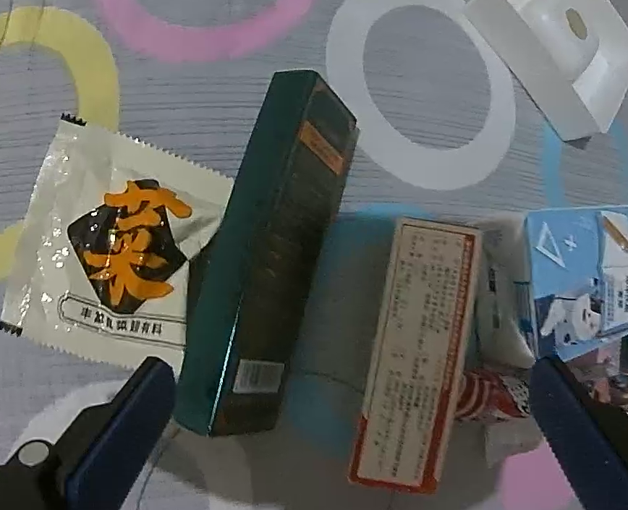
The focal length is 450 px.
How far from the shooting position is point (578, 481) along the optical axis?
76 mm

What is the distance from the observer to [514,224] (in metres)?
0.161

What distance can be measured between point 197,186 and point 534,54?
17.2cm

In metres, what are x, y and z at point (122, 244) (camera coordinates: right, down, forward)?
(-0.066, -0.003, 0.144)

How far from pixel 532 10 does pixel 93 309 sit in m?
0.256

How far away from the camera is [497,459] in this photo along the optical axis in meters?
0.192

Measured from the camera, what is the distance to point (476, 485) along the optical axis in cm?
18.8

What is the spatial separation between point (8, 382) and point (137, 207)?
3.25 inches

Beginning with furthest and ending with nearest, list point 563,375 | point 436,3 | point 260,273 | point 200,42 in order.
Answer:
point 436,3 → point 200,42 → point 260,273 → point 563,375

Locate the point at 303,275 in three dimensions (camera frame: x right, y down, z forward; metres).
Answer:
(-0.004, 0.007, 0.149)

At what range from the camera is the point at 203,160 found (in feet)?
0.515

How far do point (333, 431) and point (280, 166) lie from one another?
10.5 cm

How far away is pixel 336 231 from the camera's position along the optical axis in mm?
173

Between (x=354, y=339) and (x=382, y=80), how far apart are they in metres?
0.111

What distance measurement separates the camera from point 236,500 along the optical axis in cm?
15.4

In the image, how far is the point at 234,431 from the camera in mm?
131

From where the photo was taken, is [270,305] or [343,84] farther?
[343,84]

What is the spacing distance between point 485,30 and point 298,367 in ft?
0.617

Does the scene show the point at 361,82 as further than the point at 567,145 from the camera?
No

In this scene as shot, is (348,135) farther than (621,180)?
No

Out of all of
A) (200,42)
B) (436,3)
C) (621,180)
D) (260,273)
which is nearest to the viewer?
(260,273)

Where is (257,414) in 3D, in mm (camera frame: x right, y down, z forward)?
(-19, 53, 139)

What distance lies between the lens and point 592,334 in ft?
0.537
